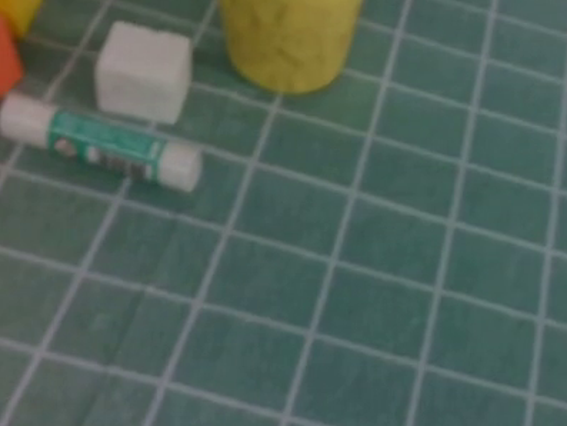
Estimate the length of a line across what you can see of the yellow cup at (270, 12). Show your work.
Physical size ≈ 6.7 cm
Edge pixels: (219, 12), (359, 12)
Size in the image = 359 - 219 = 140 px
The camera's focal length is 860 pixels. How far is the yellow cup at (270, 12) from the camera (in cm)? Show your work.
Distance from the camera = focal length * physical size / size in the image = 860 * 6.7 / 140 = 41.2 cm
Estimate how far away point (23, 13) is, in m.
0.423
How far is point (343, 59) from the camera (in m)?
0.448
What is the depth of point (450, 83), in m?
0.479
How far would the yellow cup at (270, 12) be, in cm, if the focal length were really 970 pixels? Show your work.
Distance from the camera = focal length * physical size / size in the image = 970 * 6.7 / 140 = 46.4 cm
